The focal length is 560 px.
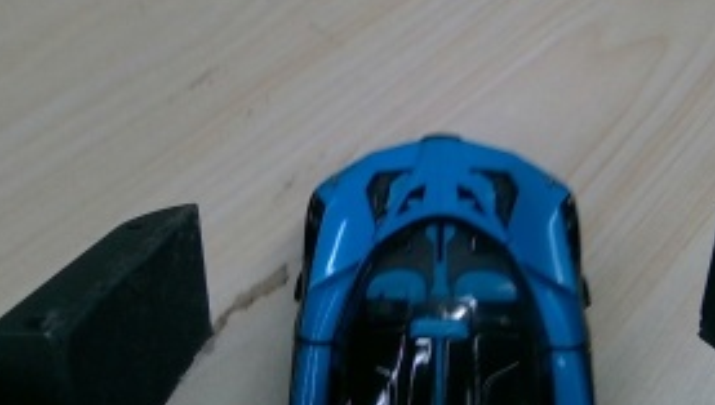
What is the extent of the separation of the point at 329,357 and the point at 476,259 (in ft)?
0.125

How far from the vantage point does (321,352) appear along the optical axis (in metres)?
0.119

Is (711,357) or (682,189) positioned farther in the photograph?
(682,189)

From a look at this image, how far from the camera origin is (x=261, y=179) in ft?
0.592

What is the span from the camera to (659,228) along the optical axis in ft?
0.494

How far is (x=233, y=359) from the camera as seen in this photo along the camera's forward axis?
15.2cm

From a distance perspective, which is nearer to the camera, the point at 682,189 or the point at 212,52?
the point at 682,189

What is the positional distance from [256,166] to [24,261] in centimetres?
7.5

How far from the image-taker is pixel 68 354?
2.50 inches

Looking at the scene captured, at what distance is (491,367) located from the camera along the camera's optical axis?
111mm

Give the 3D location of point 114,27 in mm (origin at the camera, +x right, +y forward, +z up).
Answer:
(-96, 230, 70)

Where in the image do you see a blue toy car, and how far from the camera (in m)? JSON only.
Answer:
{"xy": [445, 318], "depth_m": 0.116}

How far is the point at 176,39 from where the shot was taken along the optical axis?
0.724ft

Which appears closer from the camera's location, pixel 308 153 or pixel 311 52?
pixel 308 153

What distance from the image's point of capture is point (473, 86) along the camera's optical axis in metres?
0.187

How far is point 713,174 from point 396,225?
0.100 meters

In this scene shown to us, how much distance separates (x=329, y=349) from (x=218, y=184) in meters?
0.082

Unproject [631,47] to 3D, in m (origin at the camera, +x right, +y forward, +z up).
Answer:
(0.095, 0.185, 0.054)
